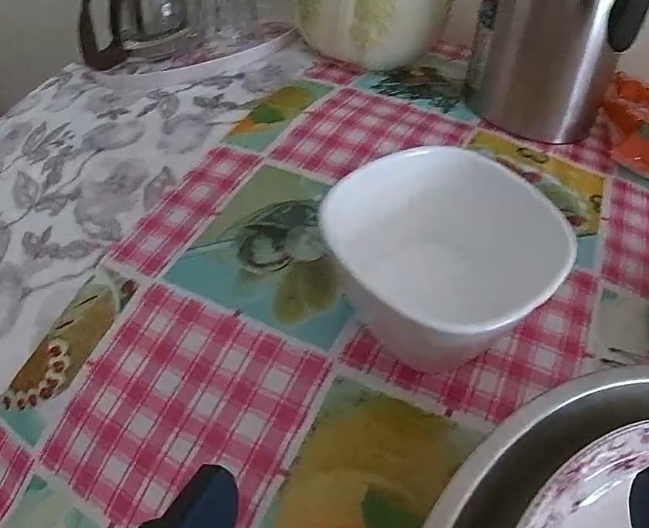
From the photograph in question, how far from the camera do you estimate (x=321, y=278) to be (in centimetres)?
27.1

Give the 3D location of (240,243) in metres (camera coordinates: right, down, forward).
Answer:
(-0.052, -0.013, 0.291)

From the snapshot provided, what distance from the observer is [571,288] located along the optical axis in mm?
260

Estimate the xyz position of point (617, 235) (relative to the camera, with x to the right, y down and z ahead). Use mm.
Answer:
(203, -26, 289)

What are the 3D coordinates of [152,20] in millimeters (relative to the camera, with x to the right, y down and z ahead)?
(-204, -273, 459)

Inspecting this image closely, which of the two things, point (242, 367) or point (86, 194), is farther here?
point (86, 194)

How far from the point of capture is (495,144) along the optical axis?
35.5 cm

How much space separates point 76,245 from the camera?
0.301 m

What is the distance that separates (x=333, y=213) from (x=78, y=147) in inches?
11.60

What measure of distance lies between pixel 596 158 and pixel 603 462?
29.7 centimetres

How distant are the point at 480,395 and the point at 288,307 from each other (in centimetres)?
11.2

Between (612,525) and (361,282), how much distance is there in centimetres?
14.2

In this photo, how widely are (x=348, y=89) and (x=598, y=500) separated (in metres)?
0.376

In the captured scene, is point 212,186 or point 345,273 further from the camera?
point 212,186

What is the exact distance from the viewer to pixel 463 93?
0.414m

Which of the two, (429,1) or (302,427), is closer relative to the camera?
(302,427)

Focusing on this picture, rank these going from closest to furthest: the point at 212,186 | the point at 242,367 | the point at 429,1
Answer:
the point at 242,367
the point at 212,186
the point at 429,1

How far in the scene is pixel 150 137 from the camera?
1.235 ft

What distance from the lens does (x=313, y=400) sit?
222 millimetres

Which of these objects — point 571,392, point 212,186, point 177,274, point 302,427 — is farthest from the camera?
point 212,186

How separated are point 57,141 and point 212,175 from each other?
19.3 cm

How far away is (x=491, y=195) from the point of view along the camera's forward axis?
0.240 meters

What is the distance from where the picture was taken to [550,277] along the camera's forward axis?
19.5 centimetres
